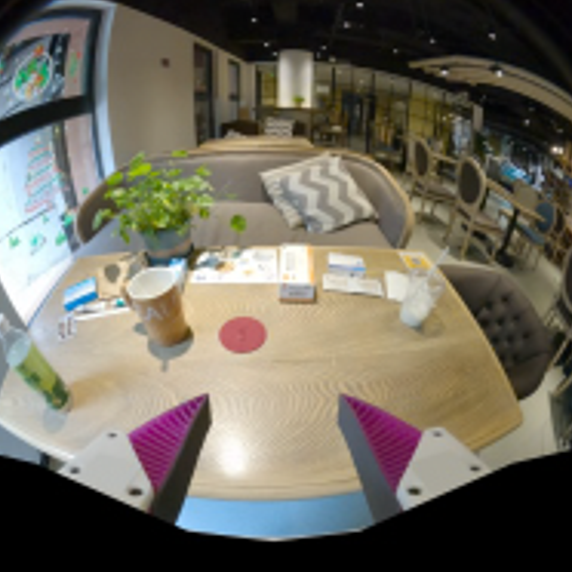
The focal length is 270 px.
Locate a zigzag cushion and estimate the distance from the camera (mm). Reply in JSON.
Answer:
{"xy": [321, 192], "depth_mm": 1306}

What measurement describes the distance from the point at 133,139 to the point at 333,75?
198.12 inches

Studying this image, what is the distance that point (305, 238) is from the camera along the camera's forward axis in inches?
49.36

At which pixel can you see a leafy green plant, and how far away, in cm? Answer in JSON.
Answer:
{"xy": [152, 207], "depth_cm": 54.3}

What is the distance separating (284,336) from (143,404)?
0.284m

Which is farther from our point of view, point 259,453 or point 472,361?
point 472,361

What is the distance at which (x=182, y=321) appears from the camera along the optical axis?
0.463m

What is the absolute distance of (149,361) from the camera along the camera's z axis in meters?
0.431

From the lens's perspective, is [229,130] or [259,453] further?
[229,130]

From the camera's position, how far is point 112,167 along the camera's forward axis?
4.944ft

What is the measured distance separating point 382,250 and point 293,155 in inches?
38.19

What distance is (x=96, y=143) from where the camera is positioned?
134.5 centimetres

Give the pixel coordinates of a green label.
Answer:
(32,367)

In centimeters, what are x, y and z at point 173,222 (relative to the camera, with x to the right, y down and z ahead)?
(-26.5, -15.2, 58.9)

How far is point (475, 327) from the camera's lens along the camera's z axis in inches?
20.72

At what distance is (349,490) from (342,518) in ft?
0.146

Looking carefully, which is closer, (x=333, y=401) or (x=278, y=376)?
(x=333, y=401)

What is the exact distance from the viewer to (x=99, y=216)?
1.627ft

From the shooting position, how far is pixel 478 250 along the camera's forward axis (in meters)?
2.541

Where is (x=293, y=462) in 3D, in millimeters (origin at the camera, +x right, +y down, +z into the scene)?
(13, 243, 313)

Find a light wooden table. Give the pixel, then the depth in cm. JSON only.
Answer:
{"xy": [299, 401], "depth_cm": 39.3}

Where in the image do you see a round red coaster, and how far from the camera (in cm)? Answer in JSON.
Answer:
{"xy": [244, 336], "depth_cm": 49.3}

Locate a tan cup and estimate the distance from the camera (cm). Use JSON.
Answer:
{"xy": [161, 305], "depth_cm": 39.7}
